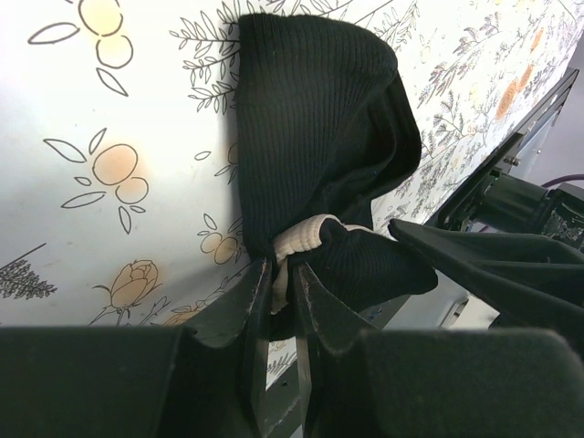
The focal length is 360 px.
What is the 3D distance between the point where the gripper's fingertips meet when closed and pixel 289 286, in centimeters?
1.0

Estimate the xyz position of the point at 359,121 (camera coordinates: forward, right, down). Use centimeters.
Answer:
(16.1, 3.3, -4.5)

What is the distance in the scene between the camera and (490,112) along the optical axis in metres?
0.325

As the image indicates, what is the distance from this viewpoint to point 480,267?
0.484 ft

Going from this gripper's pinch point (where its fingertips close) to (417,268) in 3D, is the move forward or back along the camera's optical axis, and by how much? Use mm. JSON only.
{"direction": "forward", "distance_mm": 20}

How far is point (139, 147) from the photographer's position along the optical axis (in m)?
0.101

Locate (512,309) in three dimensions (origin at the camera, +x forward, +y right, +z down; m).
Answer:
(0.130, 0.083, 0.032)

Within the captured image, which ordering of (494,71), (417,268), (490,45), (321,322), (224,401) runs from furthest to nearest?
(494,71), (490,45), (417,268), (321,322), (224,401)

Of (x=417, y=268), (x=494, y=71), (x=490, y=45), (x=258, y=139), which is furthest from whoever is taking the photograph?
(x=494, y=71)

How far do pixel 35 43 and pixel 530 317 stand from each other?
0.542 feet

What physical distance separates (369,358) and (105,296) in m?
0.106

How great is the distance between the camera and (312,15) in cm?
11.9

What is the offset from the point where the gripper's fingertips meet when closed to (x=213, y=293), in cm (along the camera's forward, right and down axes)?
(0.5, -3.0, 1.3)

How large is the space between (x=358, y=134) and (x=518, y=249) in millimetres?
93

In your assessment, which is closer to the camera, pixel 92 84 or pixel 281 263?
pixel 92 84

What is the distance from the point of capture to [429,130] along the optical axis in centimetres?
24.3

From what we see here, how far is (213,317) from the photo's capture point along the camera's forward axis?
3.29 inches

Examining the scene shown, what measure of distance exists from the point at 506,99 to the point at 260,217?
0.325 metres

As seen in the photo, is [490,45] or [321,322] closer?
[321,322]

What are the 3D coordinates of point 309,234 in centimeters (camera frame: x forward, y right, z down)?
(14.0, 1.0, 0.5)

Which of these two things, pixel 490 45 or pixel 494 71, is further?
pixel 494 71

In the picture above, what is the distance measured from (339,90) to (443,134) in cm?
16.4

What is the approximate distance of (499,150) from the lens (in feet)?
1.364

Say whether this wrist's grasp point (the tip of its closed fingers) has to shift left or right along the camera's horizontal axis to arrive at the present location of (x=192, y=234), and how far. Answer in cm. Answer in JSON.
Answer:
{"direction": "left", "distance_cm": 3.3}

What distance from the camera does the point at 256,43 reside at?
0.110m

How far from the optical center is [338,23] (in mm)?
124

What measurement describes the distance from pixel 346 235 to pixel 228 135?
0.066 m
